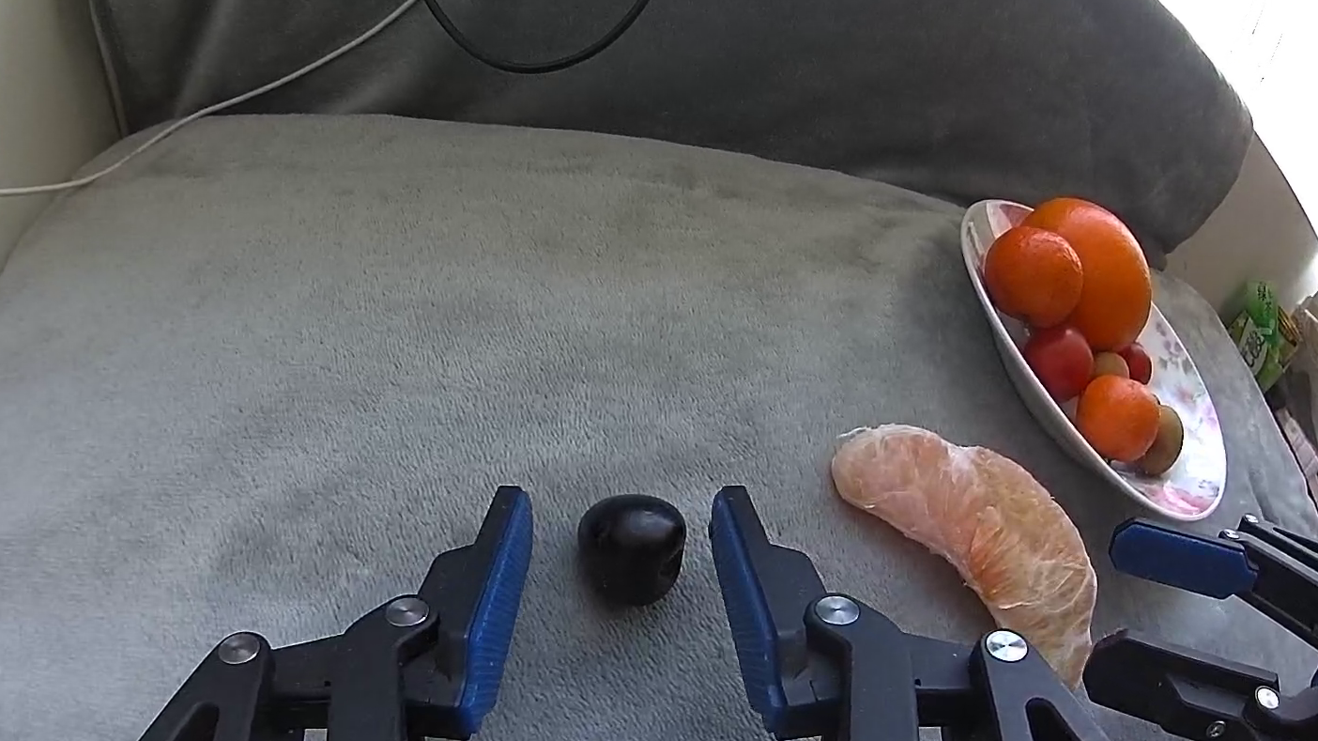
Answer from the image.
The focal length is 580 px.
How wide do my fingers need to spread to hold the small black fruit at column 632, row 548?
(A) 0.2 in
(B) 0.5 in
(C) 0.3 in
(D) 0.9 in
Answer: D
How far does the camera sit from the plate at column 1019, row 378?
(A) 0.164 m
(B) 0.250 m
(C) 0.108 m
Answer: A
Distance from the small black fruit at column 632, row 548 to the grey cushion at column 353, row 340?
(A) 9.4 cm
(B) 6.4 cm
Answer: A
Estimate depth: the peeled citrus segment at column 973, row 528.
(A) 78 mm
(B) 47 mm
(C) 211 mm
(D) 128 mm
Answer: D
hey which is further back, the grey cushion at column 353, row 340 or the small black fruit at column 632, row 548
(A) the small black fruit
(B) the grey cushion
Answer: B
